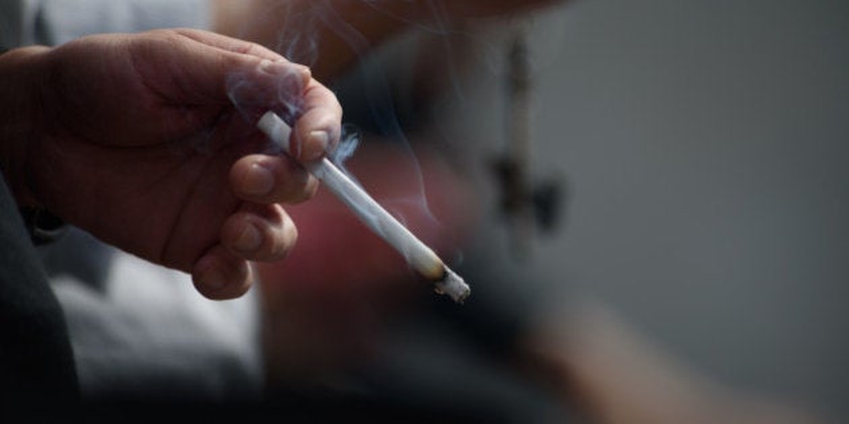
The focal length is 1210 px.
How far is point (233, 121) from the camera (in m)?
0.388
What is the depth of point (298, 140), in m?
0.346
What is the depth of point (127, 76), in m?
0.376
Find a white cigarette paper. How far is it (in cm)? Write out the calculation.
Position in the image: (373, 214)
Edge pixels: (263, 117), (465, 298)
Apparent size = √((465 - 263)² + (298 - 117)²) = 271 px
Physical size ≈ 7.6 cm
Distance from the camera = focal length × physical size / apparent size = 1210 × 7.6 / 271 = 33.9 cm
